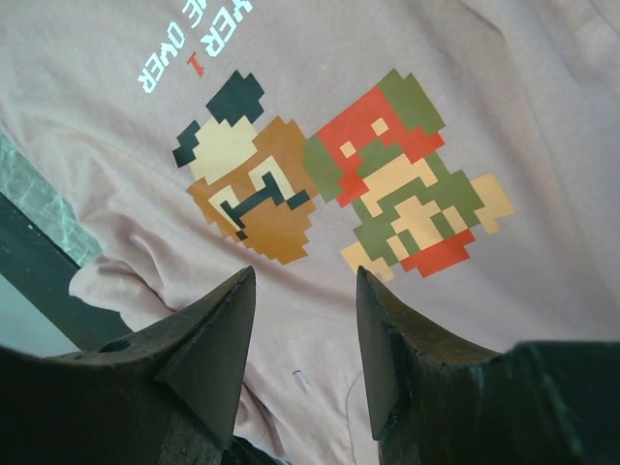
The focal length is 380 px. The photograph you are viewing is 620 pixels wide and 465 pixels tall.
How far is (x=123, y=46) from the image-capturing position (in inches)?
9.72

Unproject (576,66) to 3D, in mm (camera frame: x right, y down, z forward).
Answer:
(103, -65, 150)

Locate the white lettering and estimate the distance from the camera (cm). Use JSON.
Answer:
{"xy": [175, 36], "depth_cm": 22.8}

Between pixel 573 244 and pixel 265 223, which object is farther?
pixel 265 223

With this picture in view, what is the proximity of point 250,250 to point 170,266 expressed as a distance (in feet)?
0.292

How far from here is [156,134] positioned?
264 mm

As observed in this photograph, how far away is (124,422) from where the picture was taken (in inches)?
2.25

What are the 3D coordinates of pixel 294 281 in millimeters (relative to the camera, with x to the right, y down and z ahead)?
(-16, 34, 258)

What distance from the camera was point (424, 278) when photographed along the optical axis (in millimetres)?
213

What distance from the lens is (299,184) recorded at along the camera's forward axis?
0.227m

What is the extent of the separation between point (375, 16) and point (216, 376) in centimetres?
16.6

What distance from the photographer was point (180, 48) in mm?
230

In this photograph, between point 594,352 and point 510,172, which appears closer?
point 594,352

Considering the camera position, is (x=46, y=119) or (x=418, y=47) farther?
(x=46, y=119)

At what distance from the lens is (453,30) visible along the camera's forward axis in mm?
164

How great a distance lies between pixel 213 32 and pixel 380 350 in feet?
0.667

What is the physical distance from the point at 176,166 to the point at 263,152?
0.075 meters

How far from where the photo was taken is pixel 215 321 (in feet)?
0.311
